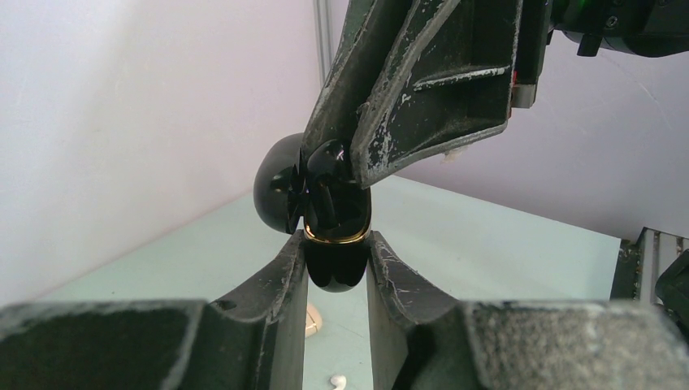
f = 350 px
distance camera the point at x=63, y=101 -> Approximately 51.4 centimeters
Camera distance of the point at x=401, y=240? -> Approximately 63.8 centimeters
State how much farther from the camera the point at x=299, y=78 is than the point at x=558, y=103. -> Approximately 23.1 centimeters
the point at x=396, y=101 or the point at x=467, y=192 nearer to camera -> The point at x=396, y=101
How far back from the lens is the point at x=422, y=213? -> Approximately 71.4 centimeters
what's the real distance the point at x=396, y=101 to the point at x=401, y=240 -> Approximately 55.2 centimeters
Give the 3D distance separating the point at x=467, y=192 and the point at x=558, y=103. -> Approximately 26.4 centimeters
